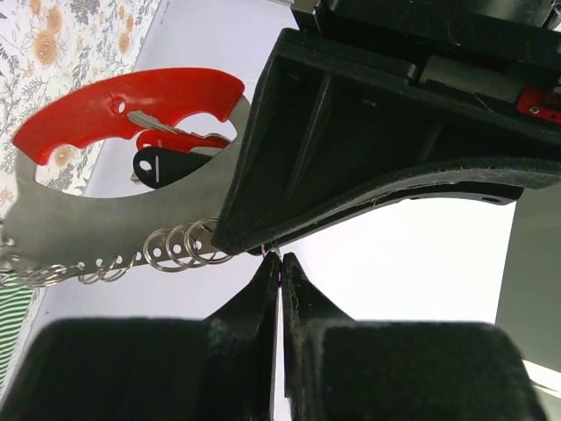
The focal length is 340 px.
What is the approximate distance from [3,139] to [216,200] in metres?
0.457

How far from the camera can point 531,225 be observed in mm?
1244

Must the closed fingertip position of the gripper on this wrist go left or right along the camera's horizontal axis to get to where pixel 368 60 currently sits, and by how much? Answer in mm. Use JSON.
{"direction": "right", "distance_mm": 28}

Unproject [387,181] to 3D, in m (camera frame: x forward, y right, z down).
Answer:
(0.112, 0.034, -0.011)

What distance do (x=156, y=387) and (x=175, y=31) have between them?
0.913 m

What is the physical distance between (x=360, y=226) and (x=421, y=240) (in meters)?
0.139

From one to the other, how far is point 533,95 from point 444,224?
2.406 feet

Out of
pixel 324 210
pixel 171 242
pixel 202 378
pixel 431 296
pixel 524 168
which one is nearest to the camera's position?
pixel 202 378

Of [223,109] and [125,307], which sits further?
[125,307]

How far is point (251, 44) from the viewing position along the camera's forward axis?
2.631 ft

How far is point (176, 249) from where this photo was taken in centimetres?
15.3

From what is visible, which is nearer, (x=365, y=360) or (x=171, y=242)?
(x=365, y=360)

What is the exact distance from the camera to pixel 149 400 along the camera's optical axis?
1.17 inches

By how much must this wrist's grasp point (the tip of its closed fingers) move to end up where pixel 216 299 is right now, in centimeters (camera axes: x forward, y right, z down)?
(55.2, -13.6, 15.5)

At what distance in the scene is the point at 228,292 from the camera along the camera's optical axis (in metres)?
0.706

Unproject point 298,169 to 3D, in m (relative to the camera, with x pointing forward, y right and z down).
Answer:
(0.127, 0.005, -0.016)

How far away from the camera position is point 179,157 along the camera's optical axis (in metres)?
0.158

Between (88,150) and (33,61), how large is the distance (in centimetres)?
21.3

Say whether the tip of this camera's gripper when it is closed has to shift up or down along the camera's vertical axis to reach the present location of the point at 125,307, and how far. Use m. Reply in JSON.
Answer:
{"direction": "down", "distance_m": 0.168}

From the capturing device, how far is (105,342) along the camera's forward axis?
0.108 feet

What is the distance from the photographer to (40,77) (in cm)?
48.1

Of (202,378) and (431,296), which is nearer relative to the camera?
(202,378)

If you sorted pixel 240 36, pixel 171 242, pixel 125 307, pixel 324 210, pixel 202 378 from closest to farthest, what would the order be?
pixel 202 378, pixel 324 210, pixel 171 242, pixel 125 307, pixel 240 36

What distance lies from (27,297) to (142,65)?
1.732 feet

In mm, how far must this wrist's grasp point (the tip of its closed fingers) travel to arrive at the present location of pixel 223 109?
81

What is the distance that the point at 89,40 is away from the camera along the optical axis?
565mm

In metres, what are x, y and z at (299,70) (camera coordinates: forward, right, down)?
(0.121, 0.006, -0.051)
